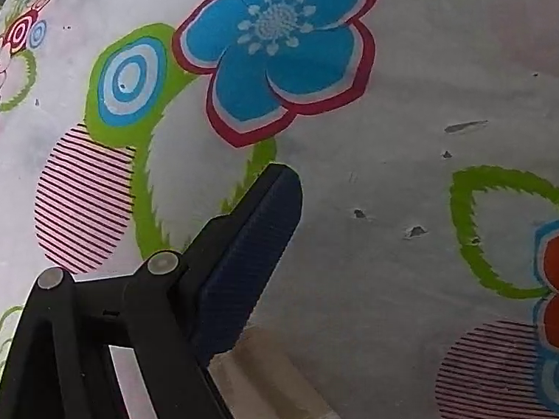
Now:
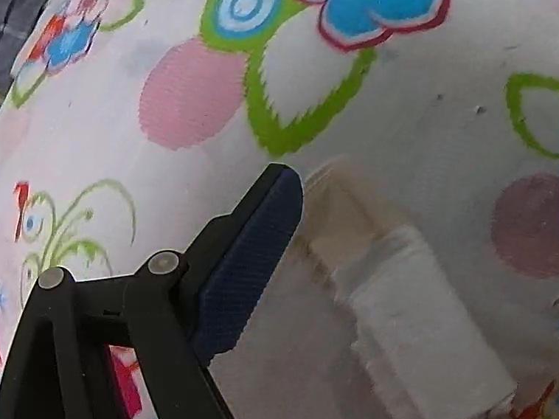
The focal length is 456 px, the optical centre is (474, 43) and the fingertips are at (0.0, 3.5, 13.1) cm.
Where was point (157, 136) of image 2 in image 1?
[54, 256]
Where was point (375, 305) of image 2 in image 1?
out of view
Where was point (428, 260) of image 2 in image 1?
out of view
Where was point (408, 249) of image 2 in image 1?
out of view
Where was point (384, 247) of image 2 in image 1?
out of view
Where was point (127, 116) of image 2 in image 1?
[28, 226]
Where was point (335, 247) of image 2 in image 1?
out of view
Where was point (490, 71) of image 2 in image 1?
[427, 168]
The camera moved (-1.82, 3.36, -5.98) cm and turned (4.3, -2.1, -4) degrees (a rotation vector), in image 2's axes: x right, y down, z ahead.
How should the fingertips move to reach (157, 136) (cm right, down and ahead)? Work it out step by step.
In image 1: (54, 256)
Lens distortion: too large to triangulate
Depth ≈ 15.5 cm
Right of the camera ≈ -13.4 cm
Down from the camera ≈ 3.9 cm
Offset = (right, down, depth) − fingertips = (-13.4, 3.9, 15.5) − (0.0, 3.5, 13.1) = (-13.4, 0.4, 2.4) cm
If I closed now, would that point be between the fingertips? no
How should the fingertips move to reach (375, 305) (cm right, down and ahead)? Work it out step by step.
In image 1: out of view, so can't triangulate
Depth ≈ 11.4 cm
Right of the camera ≈ -2.9 cm
Down from the camera ≈ 7.6 cm
Offset = (right, down, depth) − fingertips = (-2.9, 7.6, 11.4) − (0.0, 3.5, 13.1) = (-2.9, 4.1, -1.7) cm
If I closed now, would that point be between the fingertips? no
